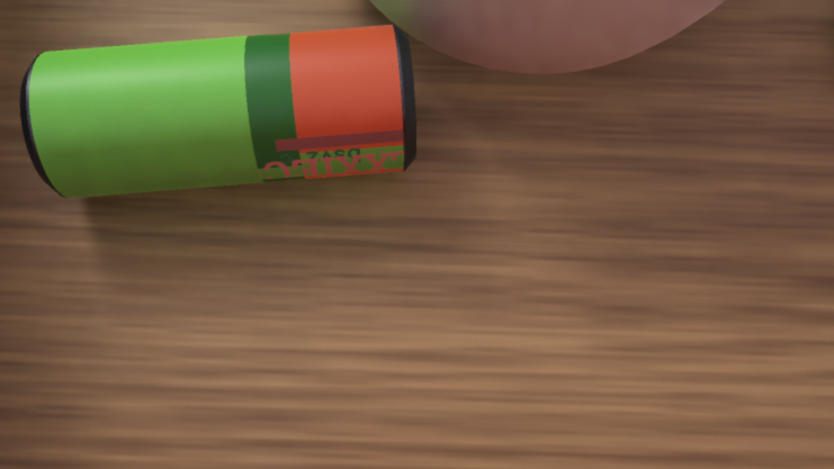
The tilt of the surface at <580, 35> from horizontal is 84 degrees.
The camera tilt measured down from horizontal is 73 degrees.
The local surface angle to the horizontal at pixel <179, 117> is 28 degrees.
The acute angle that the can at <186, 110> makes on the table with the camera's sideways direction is 6 degrees.
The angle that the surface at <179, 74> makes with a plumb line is 85 degrees.
